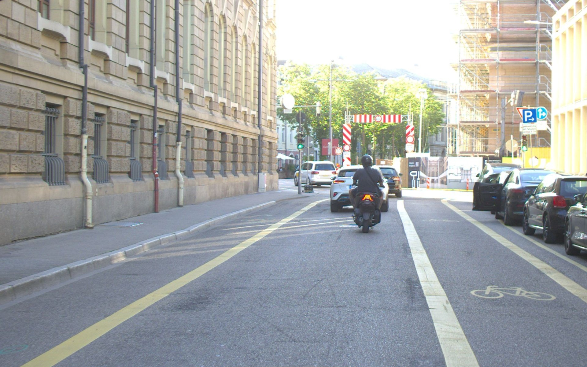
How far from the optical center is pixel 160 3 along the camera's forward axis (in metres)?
29.5

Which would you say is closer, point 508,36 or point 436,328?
point 436,328

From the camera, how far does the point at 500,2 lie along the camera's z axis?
226 ft

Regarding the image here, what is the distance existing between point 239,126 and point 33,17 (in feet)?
84.3

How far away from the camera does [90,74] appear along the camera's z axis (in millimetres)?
22224

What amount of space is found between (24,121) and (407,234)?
8.45 m

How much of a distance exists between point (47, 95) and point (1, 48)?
101 inches

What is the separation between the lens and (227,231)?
78.1 feet

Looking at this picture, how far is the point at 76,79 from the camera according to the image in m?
21.3

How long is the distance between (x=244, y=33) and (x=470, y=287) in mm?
35003

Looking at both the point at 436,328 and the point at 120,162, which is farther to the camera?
the point at 120,162

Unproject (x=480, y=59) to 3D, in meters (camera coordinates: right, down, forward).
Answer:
(12.36, -7.82, 68.73)

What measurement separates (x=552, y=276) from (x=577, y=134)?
33320mm

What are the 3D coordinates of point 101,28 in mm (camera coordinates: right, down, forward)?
(-4554, -3606, 25124)

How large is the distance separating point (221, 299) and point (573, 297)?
425cm

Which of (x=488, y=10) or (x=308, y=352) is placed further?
(x=488, y=10)

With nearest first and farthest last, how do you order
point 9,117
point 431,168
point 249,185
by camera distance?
1. point 9,117
2. point 249,185
3. point 431,168

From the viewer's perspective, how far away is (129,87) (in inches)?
1013

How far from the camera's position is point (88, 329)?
378 inches

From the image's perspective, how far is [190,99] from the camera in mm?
35298

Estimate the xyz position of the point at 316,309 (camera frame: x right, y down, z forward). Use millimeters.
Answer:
(256, 1323, 10804)

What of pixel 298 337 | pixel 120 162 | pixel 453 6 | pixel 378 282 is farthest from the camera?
pixel 453 6

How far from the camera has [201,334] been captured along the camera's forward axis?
9.27 metres
